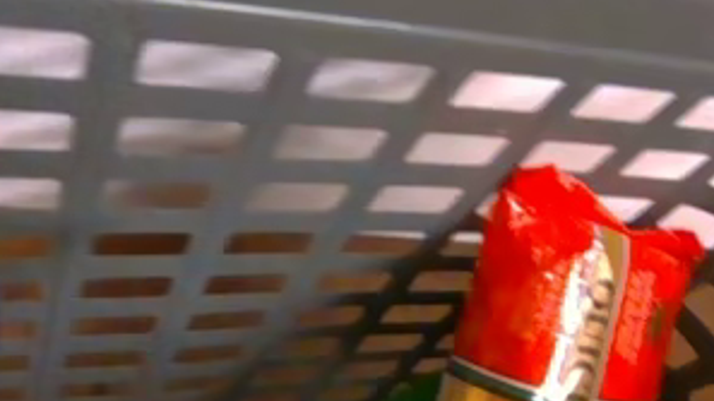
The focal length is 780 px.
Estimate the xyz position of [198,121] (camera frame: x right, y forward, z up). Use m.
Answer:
(-0.033, 0.164, 0.017)

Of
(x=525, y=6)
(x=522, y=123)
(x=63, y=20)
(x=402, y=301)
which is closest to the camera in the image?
(x=63, y=20)

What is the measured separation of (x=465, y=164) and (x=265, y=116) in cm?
5.8

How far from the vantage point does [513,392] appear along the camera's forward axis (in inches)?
8.28

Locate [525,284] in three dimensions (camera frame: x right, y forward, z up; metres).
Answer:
(0.045, 0.212, -0.023)

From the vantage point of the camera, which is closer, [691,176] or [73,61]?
[73,61]

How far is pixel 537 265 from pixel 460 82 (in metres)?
0.06

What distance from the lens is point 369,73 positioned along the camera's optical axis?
0.16 m

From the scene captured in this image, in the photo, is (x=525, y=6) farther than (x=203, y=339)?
No

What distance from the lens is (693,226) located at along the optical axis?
0.848ft

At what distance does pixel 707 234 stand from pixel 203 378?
178 millimetres

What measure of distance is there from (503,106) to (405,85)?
0.090 feet

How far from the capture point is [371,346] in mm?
287

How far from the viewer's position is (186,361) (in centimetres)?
26.1

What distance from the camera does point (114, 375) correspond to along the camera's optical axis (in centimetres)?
25.6

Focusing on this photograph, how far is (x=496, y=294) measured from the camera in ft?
0.71

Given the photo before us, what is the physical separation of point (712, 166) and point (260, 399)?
0.18 m

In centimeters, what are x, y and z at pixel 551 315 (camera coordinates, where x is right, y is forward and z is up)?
(5.1, 21.0, -3.1)

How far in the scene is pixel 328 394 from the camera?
31.7 centimetres

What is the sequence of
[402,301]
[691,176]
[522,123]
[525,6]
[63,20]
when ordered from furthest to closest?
[402,301]
[691,176]
[522,123]
[525,6]
[63,20]

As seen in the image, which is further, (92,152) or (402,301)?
(402,301)

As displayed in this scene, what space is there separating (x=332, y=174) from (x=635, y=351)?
104 mm

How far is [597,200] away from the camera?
218mm
